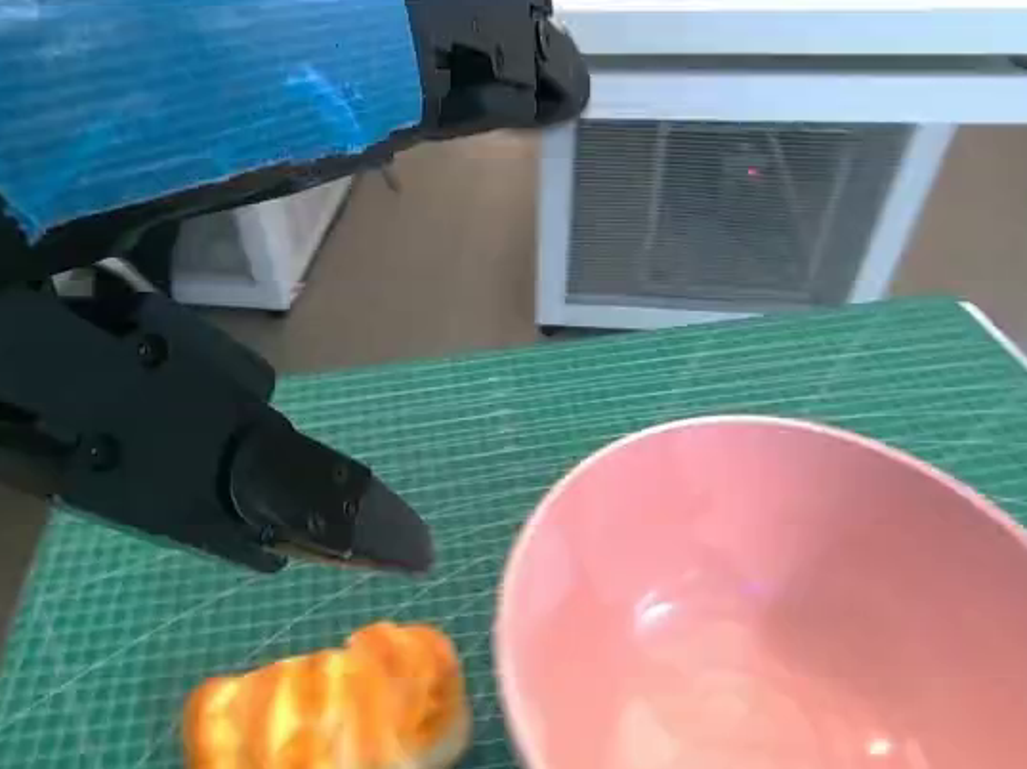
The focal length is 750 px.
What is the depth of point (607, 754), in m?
0.303
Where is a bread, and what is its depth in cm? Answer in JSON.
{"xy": [325, 716], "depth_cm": 29.0}
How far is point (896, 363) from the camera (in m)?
0.483
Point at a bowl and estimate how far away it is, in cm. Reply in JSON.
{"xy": [787, 617], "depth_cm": 33.0}
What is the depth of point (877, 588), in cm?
30.9
